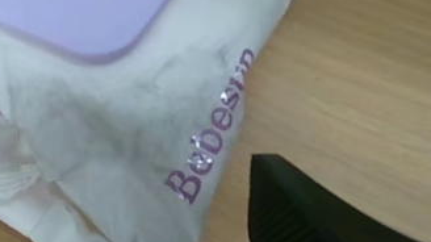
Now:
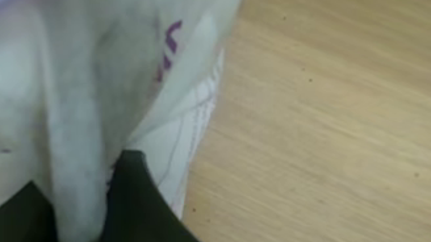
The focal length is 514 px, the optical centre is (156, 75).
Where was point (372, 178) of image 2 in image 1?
[365, 153]
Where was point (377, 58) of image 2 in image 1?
[378, 64]
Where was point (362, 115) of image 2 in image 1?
[360, 106]
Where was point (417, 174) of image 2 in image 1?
[405, 153]
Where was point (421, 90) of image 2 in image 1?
[415, 89]
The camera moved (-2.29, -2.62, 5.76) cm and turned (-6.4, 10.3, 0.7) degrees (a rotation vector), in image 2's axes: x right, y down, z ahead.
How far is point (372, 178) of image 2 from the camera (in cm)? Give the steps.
Same point in image 1: (365, 153)
Lens distortion: small
With the camera's turn undone = (365, 153) rotated by (6.4, -10.3, -0.7) degrees = (263, 90)
Disparity in x = 263 - 372 = -109 px
Pixels from centre = 263 - 156 = 107 px
Depth = (focal length · move right - pixels from centre · move ahead) / disparity = (514 · (-2.29) - 107 · 5.76) / (-109) = (-1177.06 - 616.32) / (-109) = -1793.38 / (-109) = 16.5 cm
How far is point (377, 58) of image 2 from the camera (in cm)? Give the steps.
Same point in image 1: (378, 64)
Lens distortion: small
With the camera's turn undone = (378, 64) rotated by (6.4, -10.3, -0.7) degrees = (276, 6)
Disparity in x = 276 - 377 = -101 px
Pixels from centre = 276 - 156 = 120 px
Depth = (focal length · move right - pixels from centre · move ahead) / disparity = (514 · (-2.29) - 120 · 5.76) / (-101) = (-1177.06 - 691.2) / (-101) = -1868.26 / (-101) = 18.5 cm
